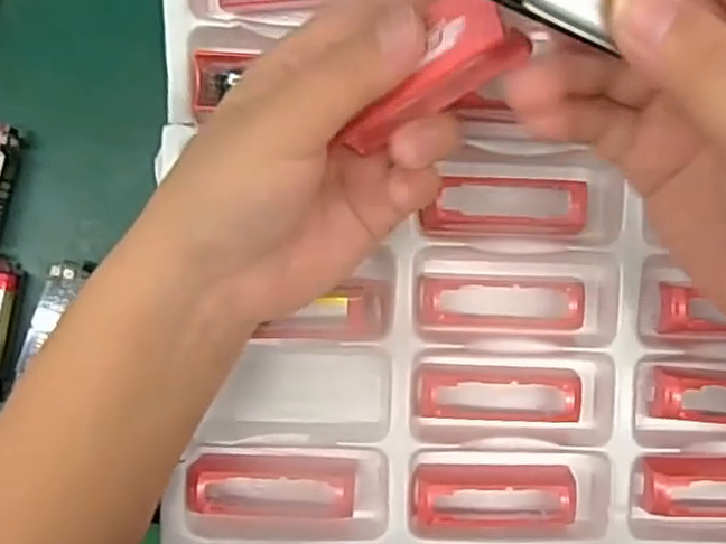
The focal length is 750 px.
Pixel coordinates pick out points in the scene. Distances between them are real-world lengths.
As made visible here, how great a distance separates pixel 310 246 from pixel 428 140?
6.3 centimetres

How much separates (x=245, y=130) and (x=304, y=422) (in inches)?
7.08

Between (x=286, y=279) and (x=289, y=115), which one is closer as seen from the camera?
(x=289, y=115)

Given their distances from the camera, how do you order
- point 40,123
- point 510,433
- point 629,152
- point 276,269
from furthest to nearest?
point 40,123 > point 510,433 > point 276,269 > point 629,152

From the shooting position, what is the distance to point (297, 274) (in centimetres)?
29.6

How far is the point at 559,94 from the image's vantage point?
0.774 feet

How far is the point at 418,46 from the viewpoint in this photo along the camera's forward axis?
0.244 m

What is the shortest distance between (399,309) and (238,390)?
0.095 m

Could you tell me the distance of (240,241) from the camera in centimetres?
26.7

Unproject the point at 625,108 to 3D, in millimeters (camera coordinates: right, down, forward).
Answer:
(90, -56, 252)

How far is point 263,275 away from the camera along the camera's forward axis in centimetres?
28.6

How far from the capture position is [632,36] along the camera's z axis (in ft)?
0.653

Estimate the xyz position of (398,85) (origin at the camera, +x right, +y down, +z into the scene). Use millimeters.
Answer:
(12, -60, 251)

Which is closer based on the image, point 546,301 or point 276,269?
point 276,269

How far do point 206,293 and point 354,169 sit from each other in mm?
74

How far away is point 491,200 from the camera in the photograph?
0.390 metres

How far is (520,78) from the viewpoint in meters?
0.228

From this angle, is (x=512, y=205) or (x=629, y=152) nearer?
(x=629, y=152)

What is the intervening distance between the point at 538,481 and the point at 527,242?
0.396ft

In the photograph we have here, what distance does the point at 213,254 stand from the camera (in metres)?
0.269

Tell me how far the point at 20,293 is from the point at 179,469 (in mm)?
121

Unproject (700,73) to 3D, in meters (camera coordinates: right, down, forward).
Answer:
(0.090, -0.053, 0.195)

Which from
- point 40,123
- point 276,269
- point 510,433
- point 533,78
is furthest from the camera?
point 40,123
